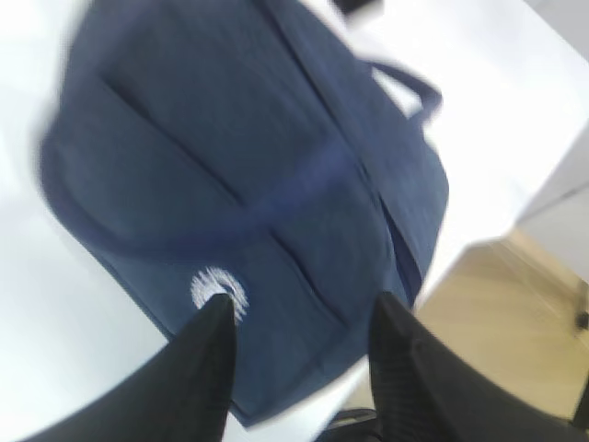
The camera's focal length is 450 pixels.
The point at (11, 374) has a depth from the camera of 20.2 cm.
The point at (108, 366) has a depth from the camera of 21.8 cm.
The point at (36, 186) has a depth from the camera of 23.5 cm.
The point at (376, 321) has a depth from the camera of 10.7 cm.
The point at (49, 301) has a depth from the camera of 21.9 cm.
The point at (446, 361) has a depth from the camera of 8.4 cm.
